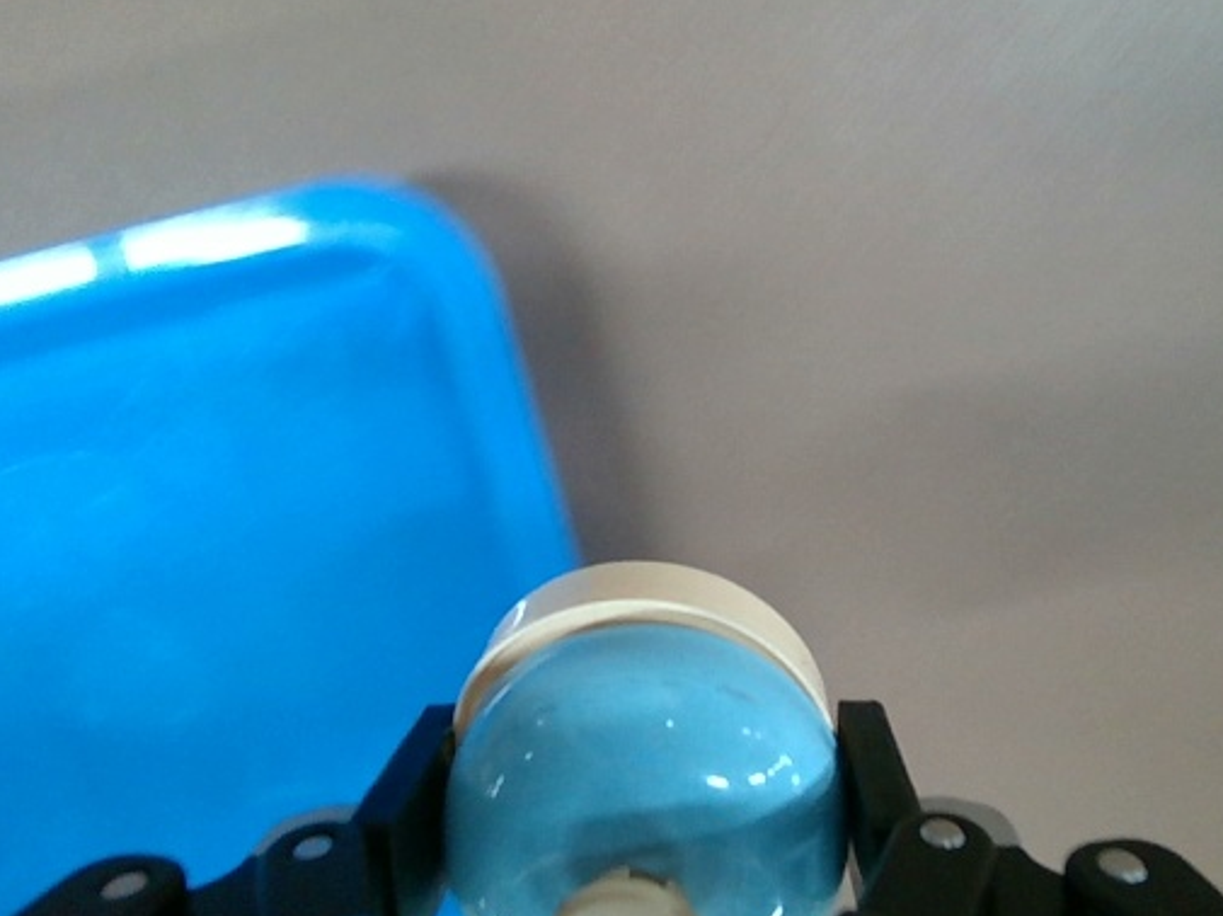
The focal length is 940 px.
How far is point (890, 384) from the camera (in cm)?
26.1
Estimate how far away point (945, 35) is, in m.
0.240
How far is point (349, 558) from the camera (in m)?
0.271
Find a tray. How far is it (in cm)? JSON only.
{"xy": [173, 544], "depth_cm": 27.2}
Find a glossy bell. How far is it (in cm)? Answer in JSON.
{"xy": [647, 783], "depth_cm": 11.7}
